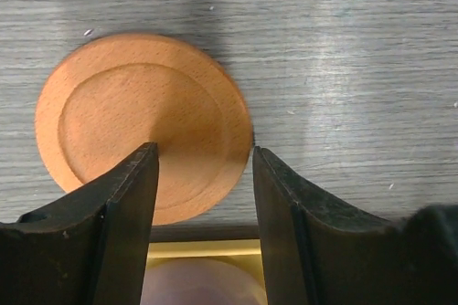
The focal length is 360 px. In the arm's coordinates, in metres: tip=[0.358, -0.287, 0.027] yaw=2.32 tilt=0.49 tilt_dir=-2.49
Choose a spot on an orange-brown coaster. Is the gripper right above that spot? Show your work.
Orange-brown coaster: at (127, 91)
Going straight down, the gripper lands at: (203, 149)
Gap right in the image ≈ -0.030 m
Gap up in the image ≈ 0.025 m
Image right, in the arm's axes = (cos(yaw), sin(yaw)) = (cos(2.32), sin(2.32)) = (-0.681, 0.732)
Image up, in the arm's axes = (-sin(yaw), cos(yaw)) = (-0.732, -0.681)
Move = gap right × image right + gap up × image up = -0.030 × (-0.681, 0.732) + 0.025 × (-0.732, -0.681) = (0.002, -0.039) m
Goal = tip + move = (0.358, -0.287) + (0.002, -0.039) = (0.360, -0.326) m
Length of the move = √(0.002² + (-0.039)²) = 0.039 m
Lined up (within 0.02 m)? 0.039 ≥ 0.02, so no
